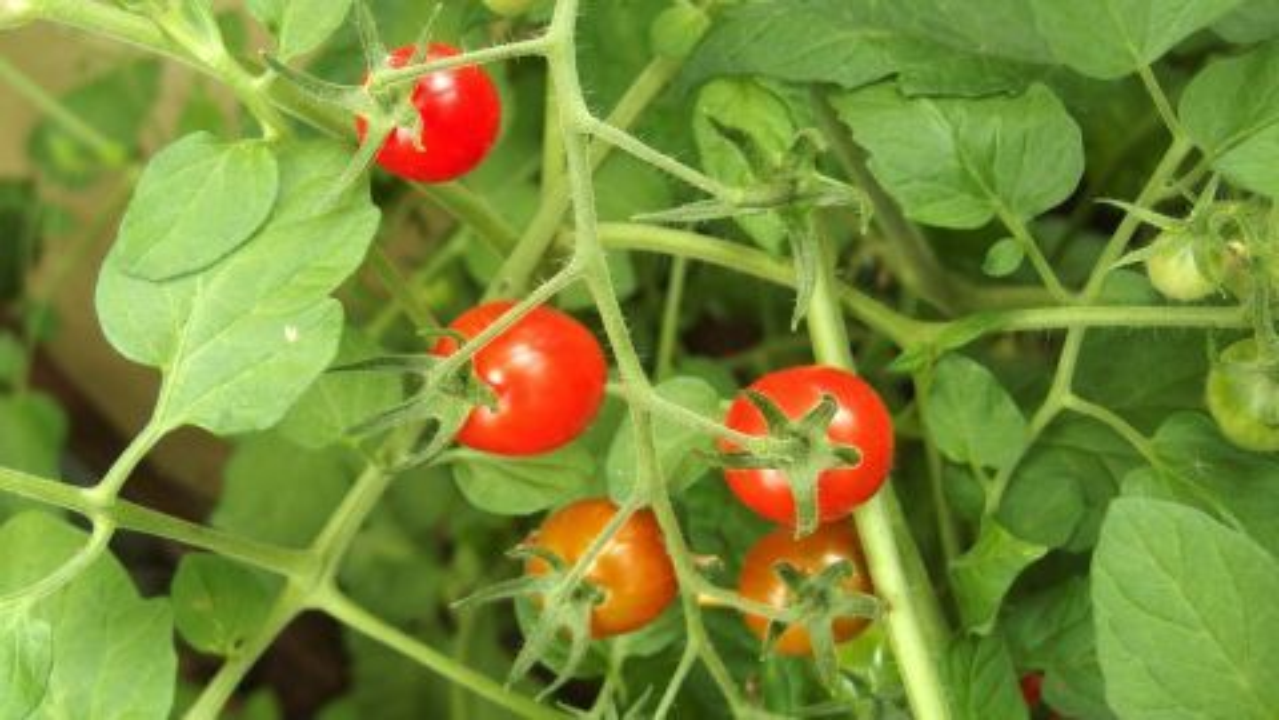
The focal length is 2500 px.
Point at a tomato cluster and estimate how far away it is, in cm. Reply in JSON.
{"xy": [635, 558], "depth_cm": 42.5}
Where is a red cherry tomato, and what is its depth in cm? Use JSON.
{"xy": [531, 380], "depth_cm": 39.5}
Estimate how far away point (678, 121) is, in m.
0.476
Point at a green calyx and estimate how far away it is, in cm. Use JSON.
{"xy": [800, 454], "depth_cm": 37.2}
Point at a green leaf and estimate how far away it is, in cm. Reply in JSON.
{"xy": [249, 305], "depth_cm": 40.1}
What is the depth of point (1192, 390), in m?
0.462
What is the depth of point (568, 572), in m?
0.391
